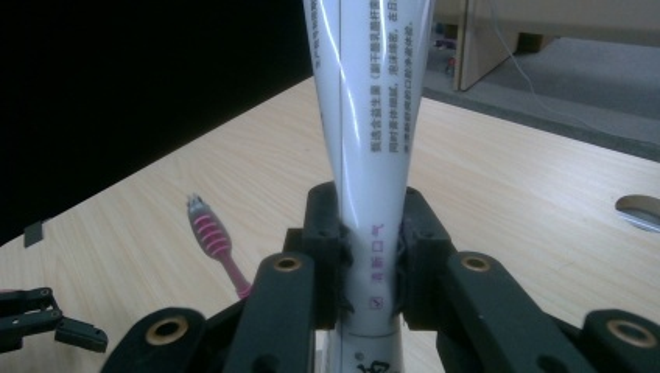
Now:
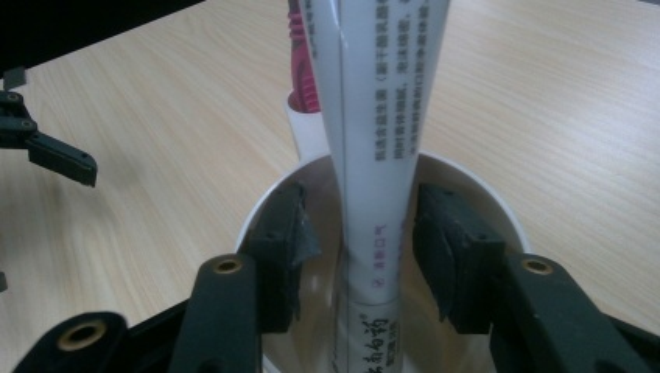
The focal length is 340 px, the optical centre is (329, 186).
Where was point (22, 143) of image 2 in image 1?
[46, 330]
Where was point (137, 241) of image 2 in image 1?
out of view
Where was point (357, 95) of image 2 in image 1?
moved
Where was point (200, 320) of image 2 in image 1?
on the gripper
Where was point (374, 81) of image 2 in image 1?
moved
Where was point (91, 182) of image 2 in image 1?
[99, 350]
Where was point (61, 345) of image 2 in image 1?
on the gripper
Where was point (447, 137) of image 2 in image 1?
hidden
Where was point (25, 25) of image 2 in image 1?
[44, 184]
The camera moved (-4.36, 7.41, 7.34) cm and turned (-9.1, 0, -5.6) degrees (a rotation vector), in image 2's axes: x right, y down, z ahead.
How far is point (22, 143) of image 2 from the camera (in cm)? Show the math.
Same point in image 1: (46, 330)
Lens distortion: small
With the camera's turn undone = (46, 330) rotated by (9.1, 0, 5.6) degrees = (49, 244)
Shift in y = 244 − 143 = 101 px
Pixels from centre = 244 − 186 = 58 px
Depth = (focal length × move down − pixels from centre × move ahead) / shift = (340 × 7.41 − 58 × 7.34) / 101 = (2519.4 − 425.72) / 101 = 2093.68 / 101 = 20.7 cm
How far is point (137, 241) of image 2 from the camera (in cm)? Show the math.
Same point in image 1: out of view, so can't triangulate
Estimated depth ≈ 21.9 cm
